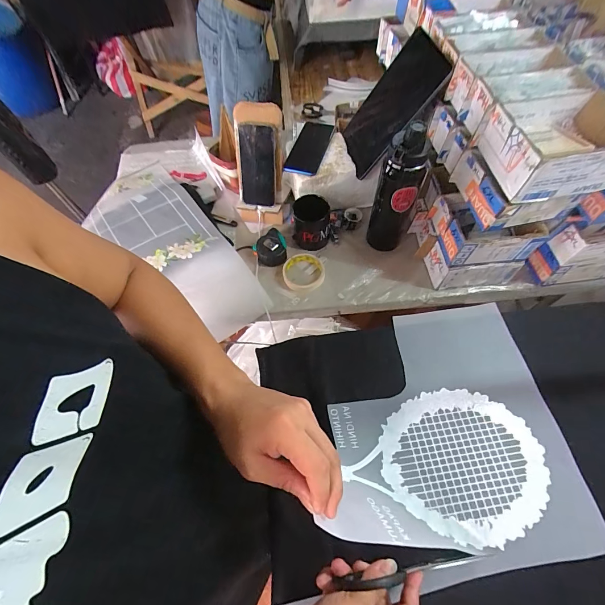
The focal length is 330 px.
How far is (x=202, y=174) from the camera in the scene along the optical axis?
3.009ft

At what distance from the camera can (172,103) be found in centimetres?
235.3

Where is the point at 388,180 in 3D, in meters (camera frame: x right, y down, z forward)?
(0.161, -0.228, 0.609)

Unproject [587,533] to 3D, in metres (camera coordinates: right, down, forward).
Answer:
(0.337, 0.273, 0.386)

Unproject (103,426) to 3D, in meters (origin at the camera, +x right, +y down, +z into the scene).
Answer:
(-0.132, 0.083, 0.217)

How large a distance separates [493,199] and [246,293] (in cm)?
49.7

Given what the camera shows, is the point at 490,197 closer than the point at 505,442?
No

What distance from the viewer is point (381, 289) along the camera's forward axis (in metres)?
0.721

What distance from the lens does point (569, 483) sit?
1.354 ft

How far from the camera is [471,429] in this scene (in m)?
0.448

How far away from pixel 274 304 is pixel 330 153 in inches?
15.17

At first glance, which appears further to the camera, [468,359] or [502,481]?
[468,359]

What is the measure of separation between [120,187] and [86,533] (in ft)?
2.954

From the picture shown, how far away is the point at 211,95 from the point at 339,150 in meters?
0.842

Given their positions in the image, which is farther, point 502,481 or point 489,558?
point 502,481

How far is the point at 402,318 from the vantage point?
536mm

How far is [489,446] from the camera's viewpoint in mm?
437

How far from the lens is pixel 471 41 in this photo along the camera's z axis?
586 millimetres

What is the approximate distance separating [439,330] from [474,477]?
0.681 ft

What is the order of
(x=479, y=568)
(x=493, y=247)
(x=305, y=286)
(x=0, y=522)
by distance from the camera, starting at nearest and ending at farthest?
(x=0, y=522)
(x=479, y=568)
(x=493, y=247)
(x=305, y=286)

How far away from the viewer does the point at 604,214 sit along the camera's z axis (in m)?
0.547

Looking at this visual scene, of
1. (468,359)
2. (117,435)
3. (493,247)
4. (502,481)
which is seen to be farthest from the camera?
(493,247)

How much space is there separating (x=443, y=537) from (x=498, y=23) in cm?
85.4
